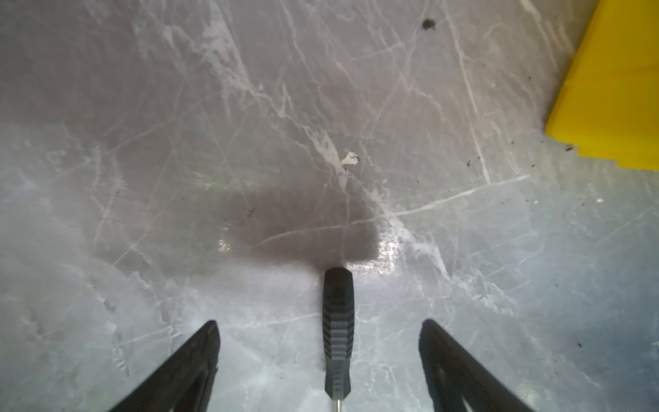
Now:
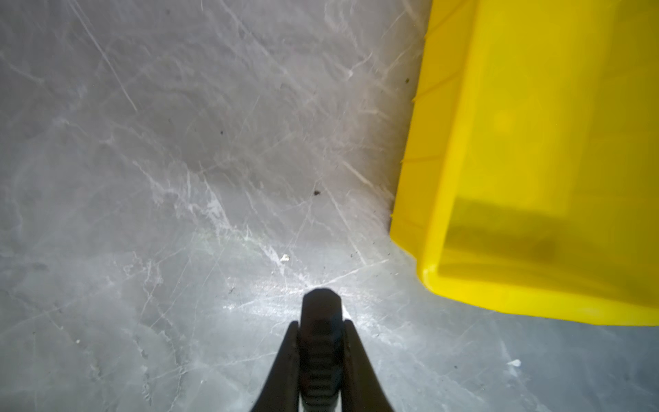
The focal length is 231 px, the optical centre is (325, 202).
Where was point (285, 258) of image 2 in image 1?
[351, 158]
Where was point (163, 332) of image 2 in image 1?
[136, 273]
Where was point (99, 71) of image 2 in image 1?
out of view
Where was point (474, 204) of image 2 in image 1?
out of view
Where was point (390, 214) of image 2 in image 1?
[558, 85]
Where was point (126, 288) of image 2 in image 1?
[59, 194]
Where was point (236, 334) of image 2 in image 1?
[260, 284]
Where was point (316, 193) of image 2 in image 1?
[427, 24]
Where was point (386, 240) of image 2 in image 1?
[535, 138]
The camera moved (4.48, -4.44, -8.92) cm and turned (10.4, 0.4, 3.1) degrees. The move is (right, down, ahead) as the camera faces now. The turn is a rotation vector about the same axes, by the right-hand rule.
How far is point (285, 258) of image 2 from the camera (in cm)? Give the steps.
Same point in image 1: (351, 158)
Lens distortion: small
Corrected for the turn = (351, 158) rotated by (-10.4, -0.4, -3.1) degrees = (348, 199)
Parallax in x = 348 - 285 = 63 px
Pixels from centre = 348 - 325 = 23 px
Depth = (focal length * move right - pixels from centre * move ahead) / parallax = (231 * 4.48 - 23 * (-8.92)) / 63 = (1034.88 - (-205.16)) / 63 = 1240.04 / 63 = 19.7 cm
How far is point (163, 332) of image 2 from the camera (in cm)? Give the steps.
Same point in image 1: (136, 273)
Lens distortion: small, but non-square pixels can throw off triangulation
Depth by eye: about 19.5 cm
